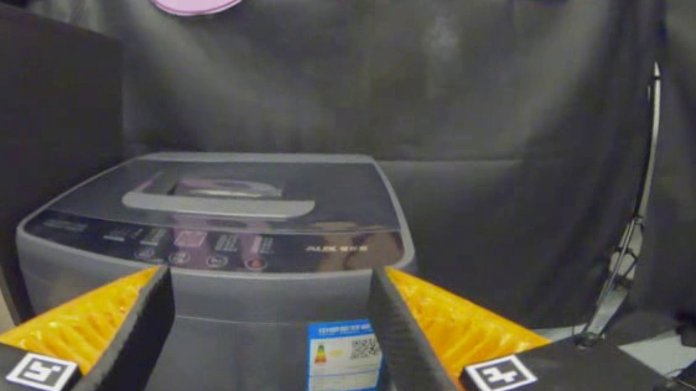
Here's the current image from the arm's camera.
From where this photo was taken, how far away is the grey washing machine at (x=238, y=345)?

That's 10.0 in.

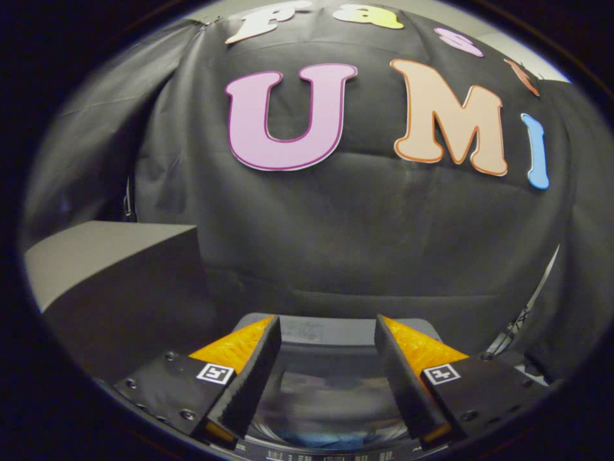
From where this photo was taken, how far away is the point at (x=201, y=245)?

That's 20.9 in.

